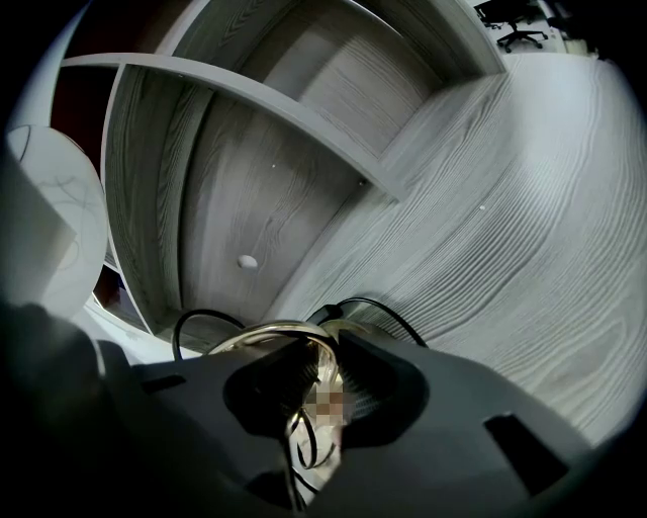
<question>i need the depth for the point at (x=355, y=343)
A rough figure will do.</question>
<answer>8 cm</answer>
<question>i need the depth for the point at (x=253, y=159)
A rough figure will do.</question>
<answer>20 cm</answer>
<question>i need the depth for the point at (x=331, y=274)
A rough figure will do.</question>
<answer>21 cm</answer>
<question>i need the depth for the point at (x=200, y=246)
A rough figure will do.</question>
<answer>28 cm</answer>
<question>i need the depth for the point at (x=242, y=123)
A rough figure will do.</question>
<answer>16 cm</answer>
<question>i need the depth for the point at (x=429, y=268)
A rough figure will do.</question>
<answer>10 cm</answer>
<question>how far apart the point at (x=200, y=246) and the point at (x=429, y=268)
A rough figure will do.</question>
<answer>39 cm</answer>
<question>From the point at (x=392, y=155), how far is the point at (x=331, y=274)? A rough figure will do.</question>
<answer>19 cm</answer>
